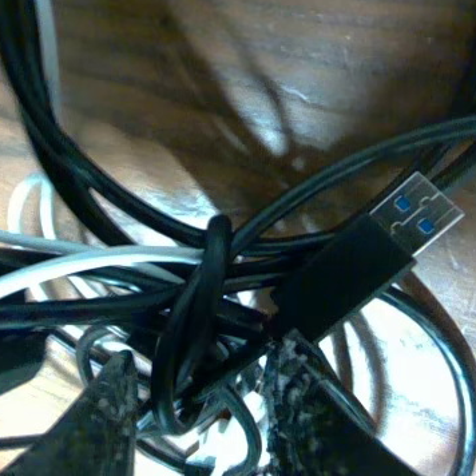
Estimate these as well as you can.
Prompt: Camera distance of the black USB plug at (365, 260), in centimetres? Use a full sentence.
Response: Relative to the camera, the black USB plug at (365, 260) sits at a depth of 9.0 centimetres.

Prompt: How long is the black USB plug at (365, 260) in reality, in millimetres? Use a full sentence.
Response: The overall length of the black USB plug at (365, 260) works out to 46 millimetres.

